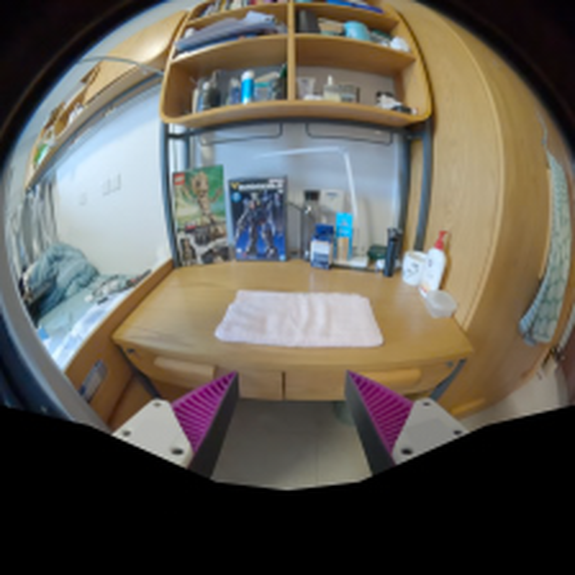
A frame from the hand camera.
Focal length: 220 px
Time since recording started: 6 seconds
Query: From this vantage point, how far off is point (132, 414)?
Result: 473 mm
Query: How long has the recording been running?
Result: 6 seconds
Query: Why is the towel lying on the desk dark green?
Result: The towel on the desk isn't dark green; it is a pale pinkish white.
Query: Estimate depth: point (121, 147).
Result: 749 mm
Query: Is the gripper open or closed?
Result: The gripper is open, with a wide gap between its two fingers.
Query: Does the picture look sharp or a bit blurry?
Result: A bit blurry
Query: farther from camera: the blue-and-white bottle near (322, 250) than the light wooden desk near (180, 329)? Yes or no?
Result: yes
